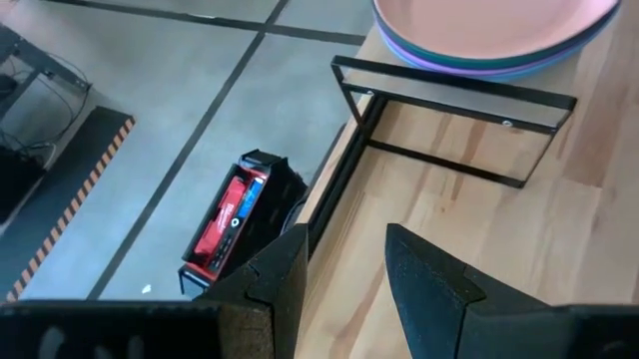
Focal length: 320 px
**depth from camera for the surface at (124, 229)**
176.4 cm.

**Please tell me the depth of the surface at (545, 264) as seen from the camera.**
34.2 cm.

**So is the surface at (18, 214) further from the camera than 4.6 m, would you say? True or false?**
False.

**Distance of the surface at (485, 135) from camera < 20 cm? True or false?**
False.

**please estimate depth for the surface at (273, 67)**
189.9 cm.

